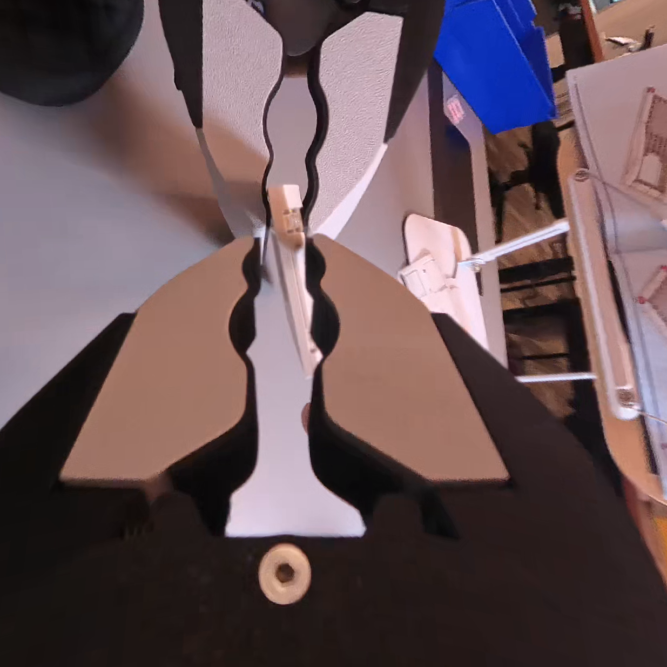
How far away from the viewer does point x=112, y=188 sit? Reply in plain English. From the lens, point x=112, y=188 is about 21.2 cm away.
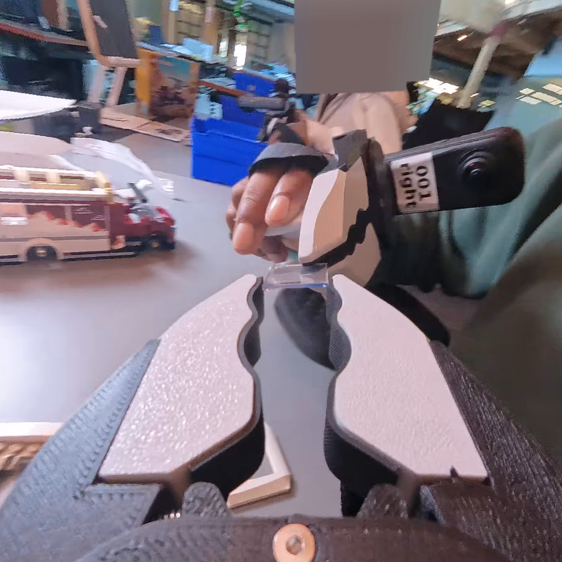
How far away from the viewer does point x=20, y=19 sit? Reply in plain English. From the lens, point x=20, y=19 is about 314.5 cm away.
